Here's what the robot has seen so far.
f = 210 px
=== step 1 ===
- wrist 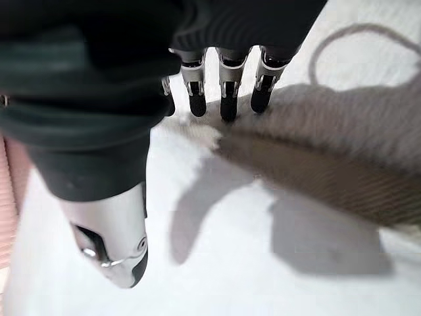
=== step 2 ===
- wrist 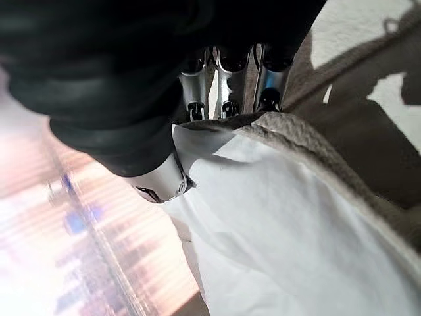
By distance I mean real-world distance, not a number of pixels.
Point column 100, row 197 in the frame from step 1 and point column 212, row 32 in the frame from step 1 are 62 millimeters apart.
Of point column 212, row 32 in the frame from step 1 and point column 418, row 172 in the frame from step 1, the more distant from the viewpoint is point column 418, row 172 in the frame from step 1.
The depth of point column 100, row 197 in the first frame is 63 millimeters.
